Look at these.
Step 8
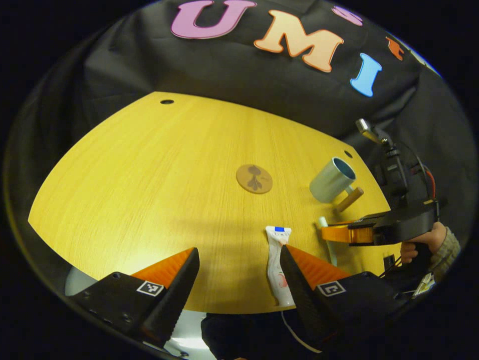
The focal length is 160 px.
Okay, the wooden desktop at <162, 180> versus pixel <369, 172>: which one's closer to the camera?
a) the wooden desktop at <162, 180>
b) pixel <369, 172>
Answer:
a
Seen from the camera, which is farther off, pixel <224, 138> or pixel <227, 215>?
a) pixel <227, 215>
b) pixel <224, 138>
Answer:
b
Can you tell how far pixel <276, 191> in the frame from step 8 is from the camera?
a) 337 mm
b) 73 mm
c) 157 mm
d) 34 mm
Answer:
a
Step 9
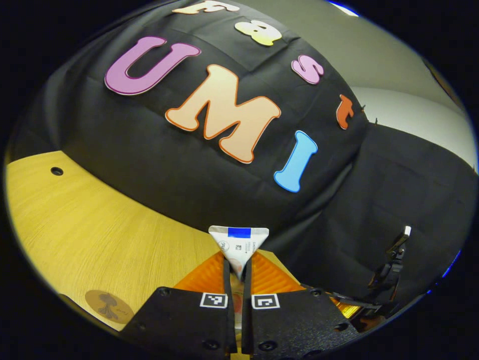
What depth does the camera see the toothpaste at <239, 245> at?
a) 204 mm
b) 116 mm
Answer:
b
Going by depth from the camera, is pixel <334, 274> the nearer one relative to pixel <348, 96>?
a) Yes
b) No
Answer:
a
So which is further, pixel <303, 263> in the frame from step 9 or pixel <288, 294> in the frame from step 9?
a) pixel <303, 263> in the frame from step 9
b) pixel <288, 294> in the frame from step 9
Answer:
a
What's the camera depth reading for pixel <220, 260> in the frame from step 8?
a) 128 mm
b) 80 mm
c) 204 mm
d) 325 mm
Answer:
c
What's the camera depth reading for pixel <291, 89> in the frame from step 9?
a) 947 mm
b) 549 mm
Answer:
b
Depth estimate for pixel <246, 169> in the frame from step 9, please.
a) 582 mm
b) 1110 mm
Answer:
a
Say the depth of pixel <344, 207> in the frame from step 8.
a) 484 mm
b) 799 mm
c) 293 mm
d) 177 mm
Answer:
c
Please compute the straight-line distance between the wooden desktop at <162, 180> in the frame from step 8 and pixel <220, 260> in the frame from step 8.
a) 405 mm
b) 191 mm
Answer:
b
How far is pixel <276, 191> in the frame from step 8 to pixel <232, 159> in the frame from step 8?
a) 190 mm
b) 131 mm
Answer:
b
